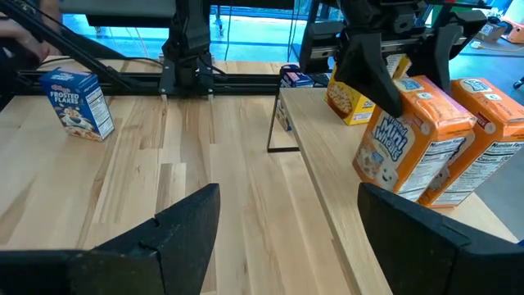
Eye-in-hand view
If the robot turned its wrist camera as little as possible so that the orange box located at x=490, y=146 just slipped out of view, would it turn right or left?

left

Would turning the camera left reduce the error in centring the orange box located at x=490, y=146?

no

